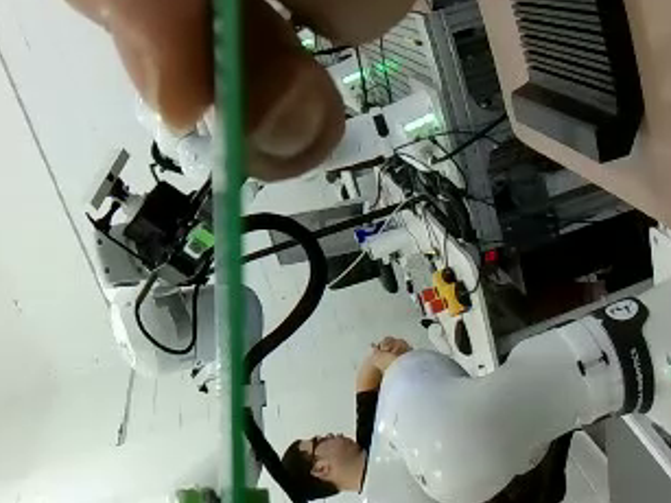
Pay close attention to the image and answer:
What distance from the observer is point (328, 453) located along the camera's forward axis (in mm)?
2427

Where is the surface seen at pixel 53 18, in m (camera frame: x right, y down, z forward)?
(-1.655, -1.441, 4.402)

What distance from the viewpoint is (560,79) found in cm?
67.4

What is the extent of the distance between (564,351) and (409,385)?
0.173 meters

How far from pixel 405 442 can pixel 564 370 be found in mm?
187

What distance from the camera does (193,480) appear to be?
433.3 centimetres

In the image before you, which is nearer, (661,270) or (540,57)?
(540,57)

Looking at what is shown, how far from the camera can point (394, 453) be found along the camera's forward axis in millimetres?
817

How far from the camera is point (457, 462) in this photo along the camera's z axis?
2.477 ft

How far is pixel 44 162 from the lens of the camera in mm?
4748

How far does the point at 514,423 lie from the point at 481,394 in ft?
0.148

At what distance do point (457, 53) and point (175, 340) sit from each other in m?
1.223

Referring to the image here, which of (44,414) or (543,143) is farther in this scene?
(44,414)

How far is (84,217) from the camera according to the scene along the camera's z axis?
4978 mm

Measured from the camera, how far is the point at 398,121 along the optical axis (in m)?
1.874

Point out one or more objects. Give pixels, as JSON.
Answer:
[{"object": "PCB", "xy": [230, 213]}]

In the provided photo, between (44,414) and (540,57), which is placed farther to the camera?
(44,414)

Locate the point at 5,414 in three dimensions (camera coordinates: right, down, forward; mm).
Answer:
(-2386, 1178, 5272)
